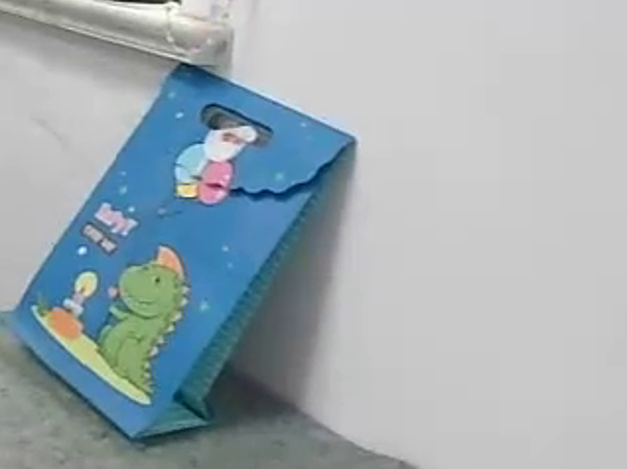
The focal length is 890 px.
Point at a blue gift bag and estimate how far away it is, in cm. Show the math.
Position in the image: (139, 304)
Endpoints: (91, 401), (250, 93)
Span in pixels = sqrt((250 - 91)^2 + (401 - 93)^2) = 347 px
Physical span ≈ 29.1 cm
Distance = focal length * physical span / span in pixels = 890 * 29.1 / 347 = 74.6 cm
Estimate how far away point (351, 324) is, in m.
0.681
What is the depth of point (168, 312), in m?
0.672
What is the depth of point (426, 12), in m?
0.611
